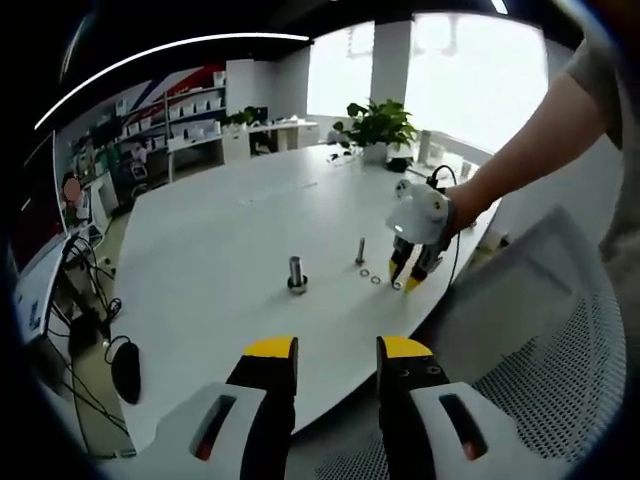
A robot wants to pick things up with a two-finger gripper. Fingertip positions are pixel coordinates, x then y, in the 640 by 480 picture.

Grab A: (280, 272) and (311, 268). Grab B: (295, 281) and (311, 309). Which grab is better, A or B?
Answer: A

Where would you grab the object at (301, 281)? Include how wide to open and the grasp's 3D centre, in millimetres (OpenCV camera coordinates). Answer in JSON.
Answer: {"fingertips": [[281, 276], [311, 271]], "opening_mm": 51, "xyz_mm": [-63, 50, 345]}

